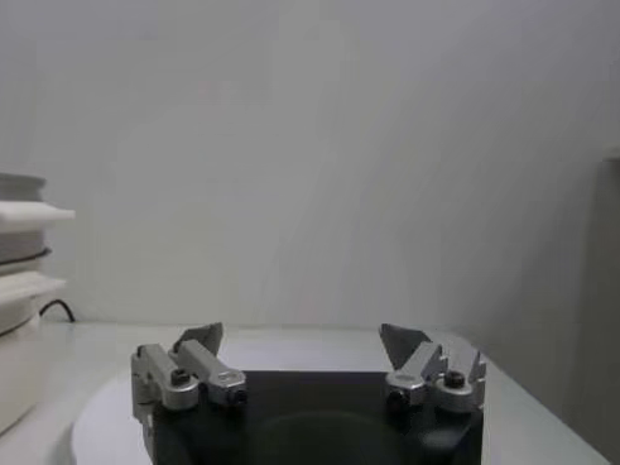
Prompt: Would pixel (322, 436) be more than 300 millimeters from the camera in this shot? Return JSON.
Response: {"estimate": false}

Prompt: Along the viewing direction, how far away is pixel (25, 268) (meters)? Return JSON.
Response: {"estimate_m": 0.34}

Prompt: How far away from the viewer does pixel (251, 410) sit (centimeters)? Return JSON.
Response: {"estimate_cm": 14}

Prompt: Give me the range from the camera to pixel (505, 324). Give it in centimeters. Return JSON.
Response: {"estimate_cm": 68}

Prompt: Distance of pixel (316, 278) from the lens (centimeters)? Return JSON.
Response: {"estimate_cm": 66}

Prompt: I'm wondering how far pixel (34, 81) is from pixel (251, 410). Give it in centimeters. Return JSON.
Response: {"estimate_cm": 72}

